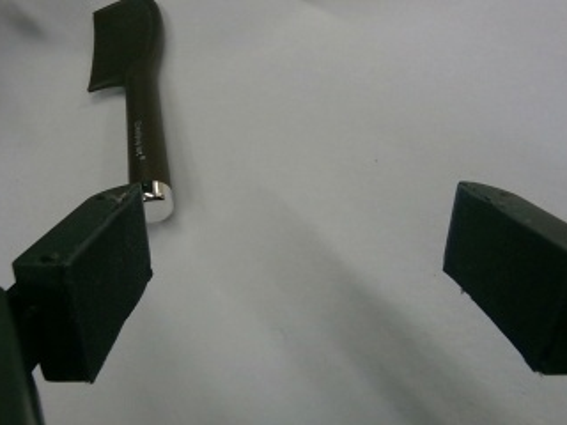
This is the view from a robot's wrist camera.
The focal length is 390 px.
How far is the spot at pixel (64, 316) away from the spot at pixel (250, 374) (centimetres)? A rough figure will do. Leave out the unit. 9
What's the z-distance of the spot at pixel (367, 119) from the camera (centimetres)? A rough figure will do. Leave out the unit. 19
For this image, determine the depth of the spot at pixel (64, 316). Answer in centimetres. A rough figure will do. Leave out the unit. 7
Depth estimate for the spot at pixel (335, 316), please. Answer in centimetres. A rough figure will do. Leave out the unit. 14
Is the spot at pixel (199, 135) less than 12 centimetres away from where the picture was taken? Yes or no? no
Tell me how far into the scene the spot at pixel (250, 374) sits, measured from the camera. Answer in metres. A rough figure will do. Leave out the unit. 0.14
